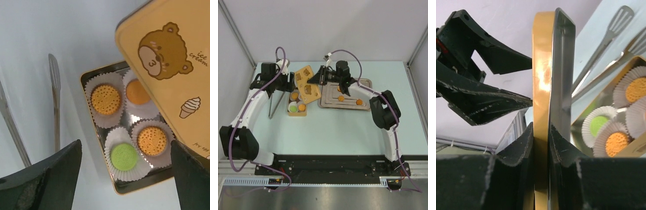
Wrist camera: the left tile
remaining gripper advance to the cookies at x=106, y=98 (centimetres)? 15.4
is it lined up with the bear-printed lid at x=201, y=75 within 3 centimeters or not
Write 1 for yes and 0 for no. 0
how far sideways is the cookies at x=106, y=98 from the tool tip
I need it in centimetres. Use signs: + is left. 3.3
